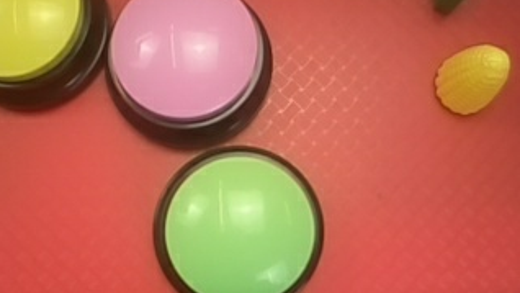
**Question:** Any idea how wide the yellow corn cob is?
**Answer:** 4.1 cm

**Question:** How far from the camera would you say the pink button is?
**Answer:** 28.0 cm

